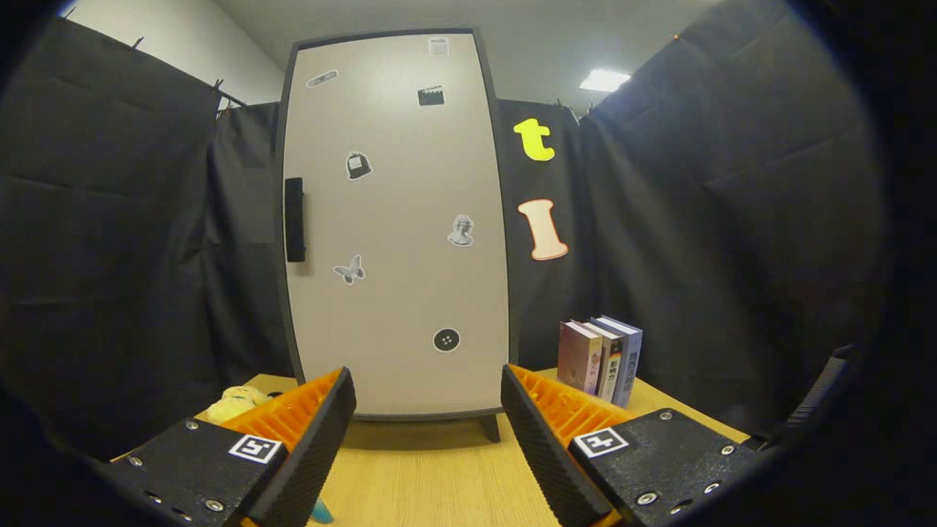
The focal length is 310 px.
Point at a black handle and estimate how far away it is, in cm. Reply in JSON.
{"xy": [295, 219], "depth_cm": 41.7}
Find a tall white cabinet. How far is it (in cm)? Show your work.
Location: (395, 228)
Edge pixels: (283, 247), (504, 231)
Apparent span = √((504 - 283)² + (247 - 231)²) = 222 px
Physical span ≈ 31.6 cm
Distance from the camera = focal length × physical span / apparent span = 310 × 31.6 / 222 = 44.1 cm
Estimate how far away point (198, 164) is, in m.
1.068
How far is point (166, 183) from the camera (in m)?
0.880
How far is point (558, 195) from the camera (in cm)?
122.0
